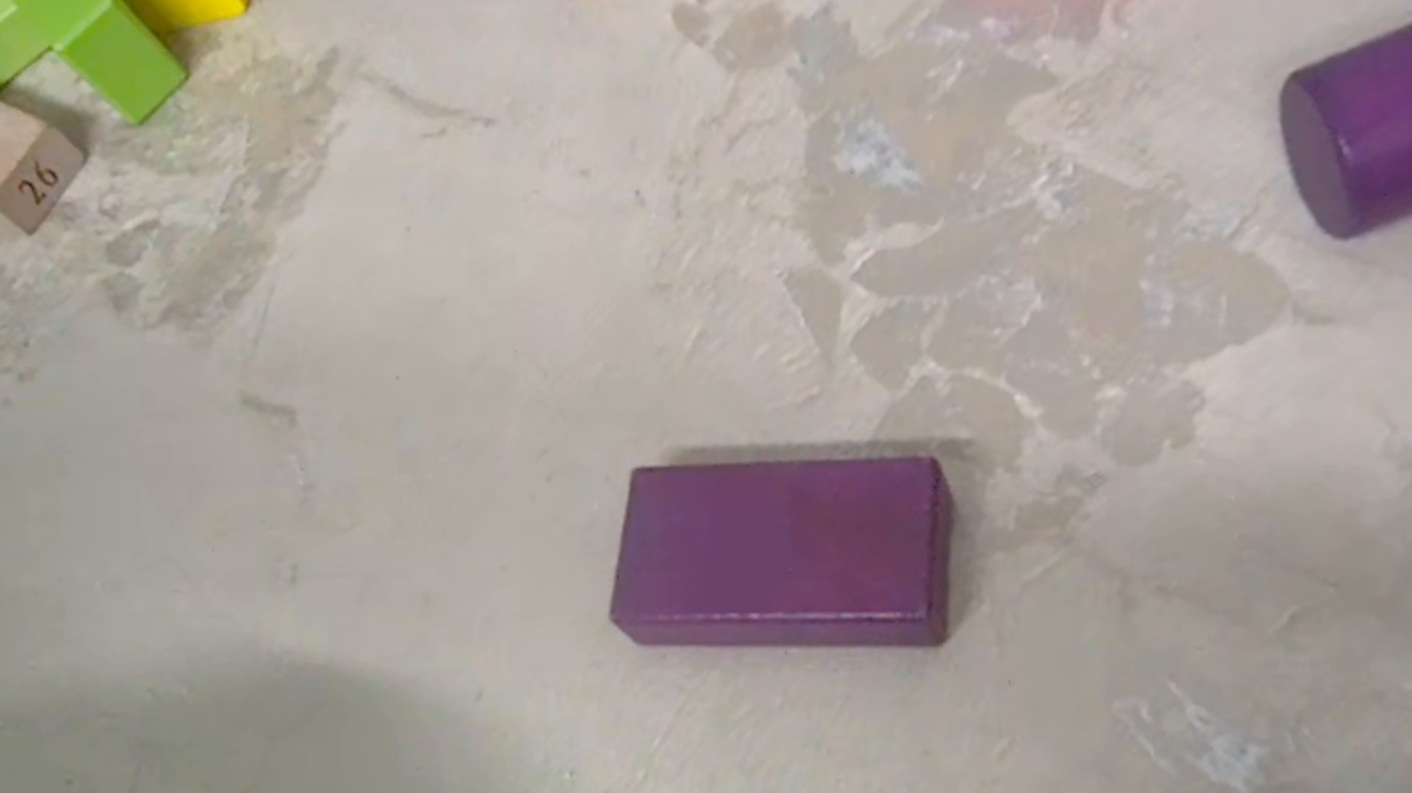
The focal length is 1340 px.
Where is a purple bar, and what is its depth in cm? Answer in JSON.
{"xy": [764, 548], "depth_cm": 23.9}
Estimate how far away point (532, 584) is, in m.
0.265
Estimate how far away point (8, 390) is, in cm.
32.4
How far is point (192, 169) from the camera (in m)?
0.340
